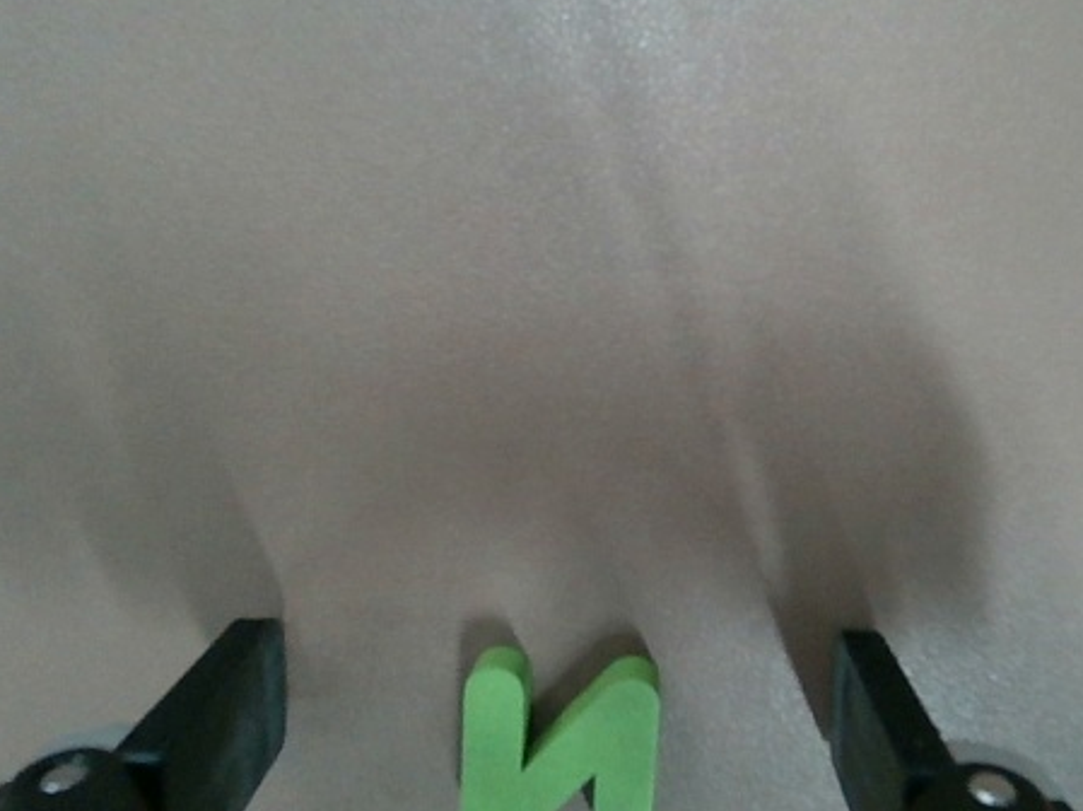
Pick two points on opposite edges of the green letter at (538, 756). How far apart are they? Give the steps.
Actual span ≈ 3.0 cm
Edges: (462, 750), (657, 766)
Apparent span = √((657 - 462)² + (766 - 750)²) = 196 px
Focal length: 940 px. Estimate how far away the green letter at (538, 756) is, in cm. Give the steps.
Distance = focal length · actual span / apparent span = 940 · 3.0 / 196 = 14.4 cm
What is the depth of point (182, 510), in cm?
14.7
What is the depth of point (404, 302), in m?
0.143
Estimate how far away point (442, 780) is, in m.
0.151
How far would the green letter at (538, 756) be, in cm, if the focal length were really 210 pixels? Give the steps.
Distance = focal length · actual span / apparent span = 210 · 3.0 / 196 = 3.2 cm
